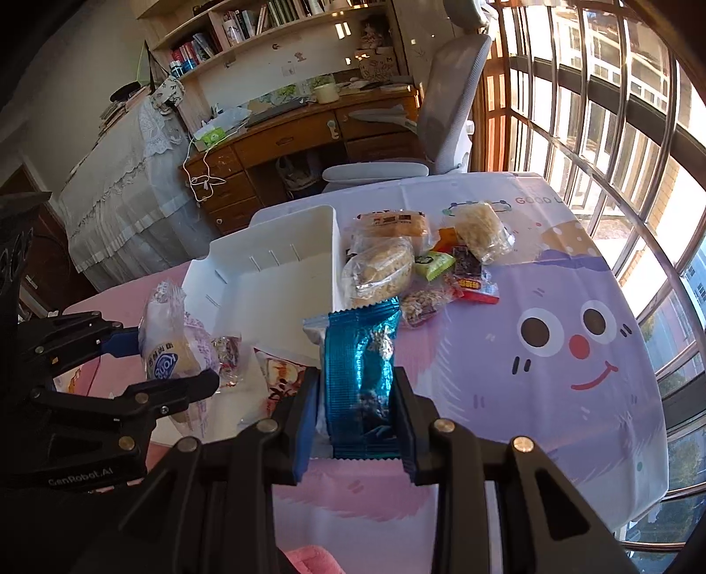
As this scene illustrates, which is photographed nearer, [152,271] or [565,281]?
[565,281]

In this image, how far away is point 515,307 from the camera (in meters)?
0.296

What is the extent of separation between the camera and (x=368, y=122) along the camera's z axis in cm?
92.0

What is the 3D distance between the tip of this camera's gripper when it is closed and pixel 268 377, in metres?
0.155

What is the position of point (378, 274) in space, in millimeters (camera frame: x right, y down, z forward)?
(27, -32, 293)

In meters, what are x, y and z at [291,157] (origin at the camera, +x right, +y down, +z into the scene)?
(-0.382, -0.887, 1.435)

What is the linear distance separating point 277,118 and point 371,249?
1.027 metres

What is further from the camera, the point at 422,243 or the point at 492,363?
the point at 422,243

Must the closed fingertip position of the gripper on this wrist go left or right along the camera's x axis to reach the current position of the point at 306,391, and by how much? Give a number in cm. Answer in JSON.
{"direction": "left", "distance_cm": 2.0}

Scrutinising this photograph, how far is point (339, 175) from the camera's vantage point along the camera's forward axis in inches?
21.37

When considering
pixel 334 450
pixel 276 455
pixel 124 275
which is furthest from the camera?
pixel 124 275

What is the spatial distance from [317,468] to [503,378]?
22.2 cm

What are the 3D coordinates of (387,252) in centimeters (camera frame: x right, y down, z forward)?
(3.9, -6.0, 31.0)

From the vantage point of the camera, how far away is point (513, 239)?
0.303 meters

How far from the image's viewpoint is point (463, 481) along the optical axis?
0.054 metres

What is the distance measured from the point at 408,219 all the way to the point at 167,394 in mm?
333

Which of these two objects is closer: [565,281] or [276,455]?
[276,455]

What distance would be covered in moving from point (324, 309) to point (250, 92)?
1607 millimetres

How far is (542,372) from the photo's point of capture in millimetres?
242

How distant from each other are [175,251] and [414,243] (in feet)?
5.151

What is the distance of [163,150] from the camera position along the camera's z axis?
0.981 metres

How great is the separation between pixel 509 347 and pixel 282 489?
0.302m

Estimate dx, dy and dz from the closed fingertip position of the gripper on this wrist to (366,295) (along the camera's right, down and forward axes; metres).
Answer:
(0.012, -0.046, 0.164)

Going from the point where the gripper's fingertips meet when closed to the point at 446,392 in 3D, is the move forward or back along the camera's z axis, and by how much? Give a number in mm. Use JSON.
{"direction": "forward", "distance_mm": 134}

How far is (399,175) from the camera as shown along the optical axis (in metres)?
0.520

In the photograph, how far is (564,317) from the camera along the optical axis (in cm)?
26.7

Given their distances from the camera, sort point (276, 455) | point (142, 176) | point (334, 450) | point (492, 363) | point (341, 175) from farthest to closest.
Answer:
1. point (142, 176)
2. point (341, 175)
3. point (492, 363)
4. point (334, 450)
5. point (276, 455)
